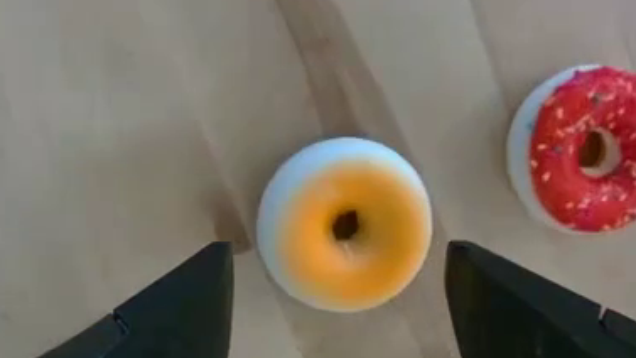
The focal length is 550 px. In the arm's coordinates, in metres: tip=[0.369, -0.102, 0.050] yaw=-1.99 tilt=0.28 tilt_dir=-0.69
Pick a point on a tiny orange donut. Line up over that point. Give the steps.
Tiny orange donut: pixel (343, 222)
Where the gripper would land: (325, 233)
Error right in the picture ≈ 0.006 m
Error up in the picture ≈ 0.002 m
Picture right, in the arm's axes = (cos(yaw), sin(yaw)) = (cos(-1.99), sin(-1.99)) = (-0.407, -0.913)
Picture up, in the arm's axes = (-sin(yaw), cos(yaw)) = (0.913, -0.407)
Move = error right × picture right + error up × picture up = 0.006 × (-0.407, -0.913) + 0.002 × (0.913, -0.407) = (-0.001, -0.006) m
New position = tip + move = (0.369, -0.102) + (-0.001, -0.006) = (0.368, -0.108) m
Length of the move = √((-0.001)² + (-0.006)²) = 0.006 m
Lined up before moving (within 0.02 m)? 0.006 < 0.02, so yes
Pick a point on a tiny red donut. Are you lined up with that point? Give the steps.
Tiny red donut: pixel (592, 149)
Where the gripper would land: (325, 233)
Error right in the picture ≈ 0.078 m
Error up in the picture ≈ 0.023 m
Picture right, in the arm's axes = (cos(yaw), sin(yaw)) = (cos(-1.99), sin(-1.99)) = (-0.407, -0.913)
Picture up, in the arm's axes = (-sin(yaw), cos(yaw)) = (0.913, -0.407)
Move = error right × picture right + error up × picture up = 0.078 × (-0.407, -0.913) + 0.023 × (0.913, -0.407) = (-0.011, -0.081) m
New position = tip + move = (0.369, -0.102) + (-0.011, -0.081) = (0.358, -0.183) m
Length of the move = √((-0.011)² + (-0.081)²) = 0.082 m
Lined up (within 0.02 m)? 0.082 ≥ 0.02, so no
